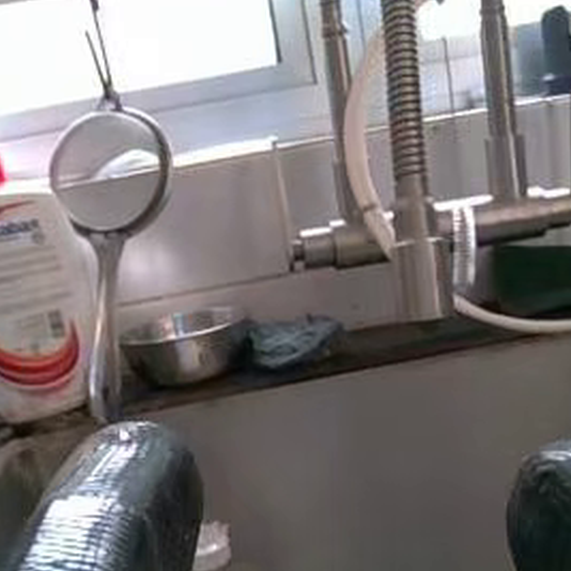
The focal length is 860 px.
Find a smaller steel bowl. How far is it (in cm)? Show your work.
Position in the image: (193, 347)
Edge pixels: (126, 356), (247, 339)
Size in the image = sqrt((247 - 126)^2 + (356 - 339)^2) = 122 px
Physical size ≈ 7.4 cm
Distance = focal length * physical size / size in the image = 860 * 7.4 / 122 = 52.2 cm
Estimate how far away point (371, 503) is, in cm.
54.7
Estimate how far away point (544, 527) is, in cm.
9.6
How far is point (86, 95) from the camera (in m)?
0.58
